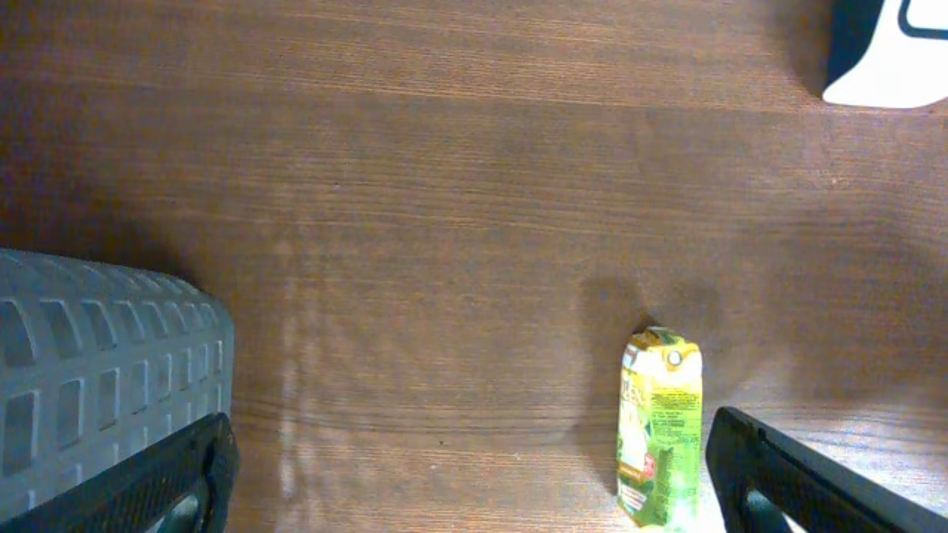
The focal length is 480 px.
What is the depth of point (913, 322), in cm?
38.7
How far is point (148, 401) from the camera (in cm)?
25.6
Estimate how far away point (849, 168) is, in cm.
39.1
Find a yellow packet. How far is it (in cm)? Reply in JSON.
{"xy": [659, 406], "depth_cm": 33.2}
